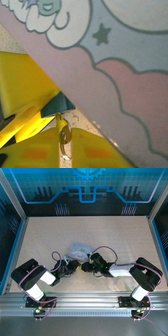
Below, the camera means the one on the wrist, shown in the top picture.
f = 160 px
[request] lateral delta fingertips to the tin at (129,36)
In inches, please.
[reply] Right 0.7 inches
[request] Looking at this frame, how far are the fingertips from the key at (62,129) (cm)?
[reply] 0.9 centimetres
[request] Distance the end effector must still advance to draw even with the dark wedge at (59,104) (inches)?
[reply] 0.3 inches
